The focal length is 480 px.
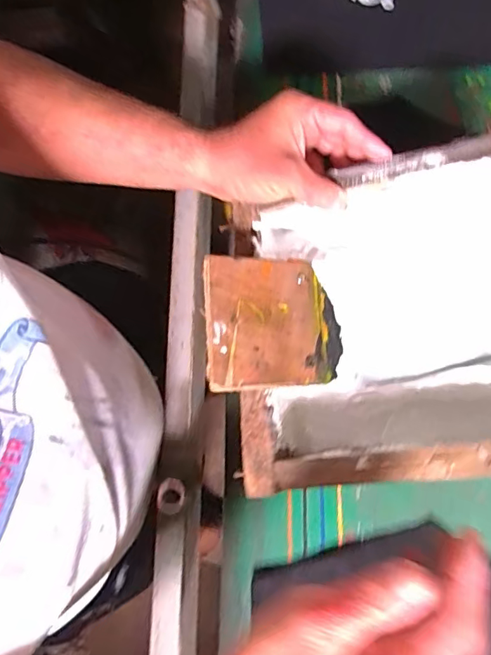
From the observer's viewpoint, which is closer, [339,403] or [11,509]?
[11,509]

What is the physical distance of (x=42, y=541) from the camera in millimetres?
347

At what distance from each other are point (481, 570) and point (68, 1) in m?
1.776

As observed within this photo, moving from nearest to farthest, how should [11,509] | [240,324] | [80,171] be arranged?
[11,509] < [240,324] < [80,171]

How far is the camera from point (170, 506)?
1.368 feet

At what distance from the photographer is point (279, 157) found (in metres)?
0.365

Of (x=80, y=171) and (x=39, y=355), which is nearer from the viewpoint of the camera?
(x=39, y=355)

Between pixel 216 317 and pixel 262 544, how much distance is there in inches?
9.52

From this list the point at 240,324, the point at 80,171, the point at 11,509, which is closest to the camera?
the point at 11,509

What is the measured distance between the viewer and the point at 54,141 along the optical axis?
40.2 centimetres

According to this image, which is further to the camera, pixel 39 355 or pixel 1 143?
pixel 1 143

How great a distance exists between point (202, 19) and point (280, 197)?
0.335 meters

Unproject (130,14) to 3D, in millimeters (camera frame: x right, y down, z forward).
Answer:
(-347, -1005, 1478)

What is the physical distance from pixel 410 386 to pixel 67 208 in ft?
3.170

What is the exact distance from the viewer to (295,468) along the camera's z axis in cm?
35.4

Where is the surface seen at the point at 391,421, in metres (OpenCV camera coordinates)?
(0.118, 0.068, 0.370)

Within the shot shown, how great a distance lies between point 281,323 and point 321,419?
0.279ft

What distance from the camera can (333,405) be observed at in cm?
38.9

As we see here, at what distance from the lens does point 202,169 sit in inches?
15.19

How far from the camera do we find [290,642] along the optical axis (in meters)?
0.277

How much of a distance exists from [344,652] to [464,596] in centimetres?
7.3

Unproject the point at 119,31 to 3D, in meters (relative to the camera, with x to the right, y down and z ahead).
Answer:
(-0.381, -0.958, 1.498)

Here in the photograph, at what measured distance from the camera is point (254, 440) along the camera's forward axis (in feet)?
1.206
